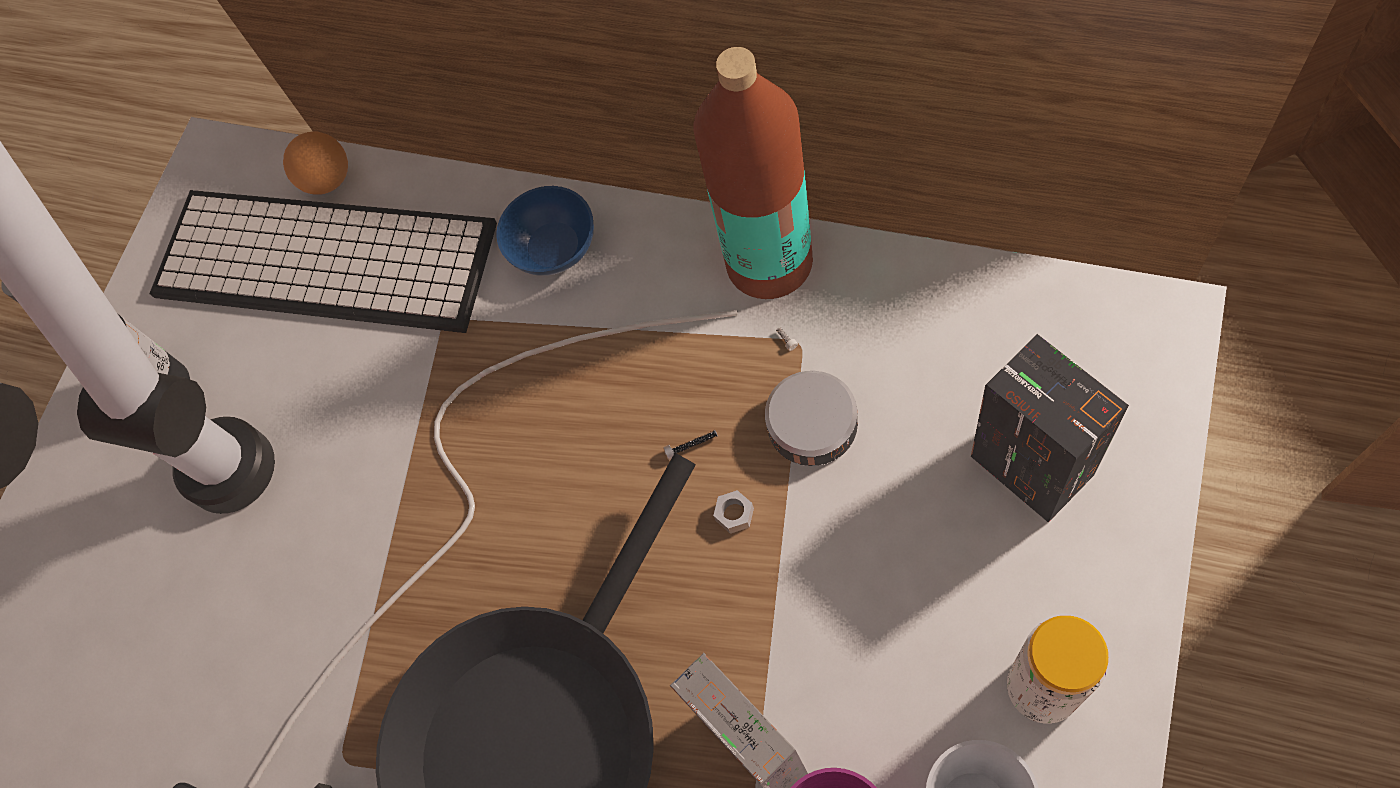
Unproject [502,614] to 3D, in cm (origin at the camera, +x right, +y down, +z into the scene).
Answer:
(-17.4, 19.4, 106.0)

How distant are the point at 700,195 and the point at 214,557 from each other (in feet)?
2.363

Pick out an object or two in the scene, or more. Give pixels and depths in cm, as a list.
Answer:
- box (1045, 427): 93.0 cm
- bowl (545, 230): 125.7 cm

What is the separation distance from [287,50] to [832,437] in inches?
34.00

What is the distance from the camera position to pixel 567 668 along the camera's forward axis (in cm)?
107.2

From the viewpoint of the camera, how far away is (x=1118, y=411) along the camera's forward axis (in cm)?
92.7

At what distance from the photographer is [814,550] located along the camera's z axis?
3.571ft

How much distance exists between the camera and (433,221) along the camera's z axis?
126.4cm

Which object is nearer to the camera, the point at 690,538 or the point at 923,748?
the point at 923,748

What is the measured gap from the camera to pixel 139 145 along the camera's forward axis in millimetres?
2390

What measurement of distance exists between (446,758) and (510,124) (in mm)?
785

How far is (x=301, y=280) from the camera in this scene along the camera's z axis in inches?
49.52

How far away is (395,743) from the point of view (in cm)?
103.9

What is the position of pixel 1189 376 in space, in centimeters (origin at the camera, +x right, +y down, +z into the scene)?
(44.9, -1.6, 110.4)

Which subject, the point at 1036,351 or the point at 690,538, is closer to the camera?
the point at 1036,351

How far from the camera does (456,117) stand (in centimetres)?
151.0

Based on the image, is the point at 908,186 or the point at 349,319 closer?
the point at 349,319

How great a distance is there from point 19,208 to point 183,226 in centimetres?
46.5
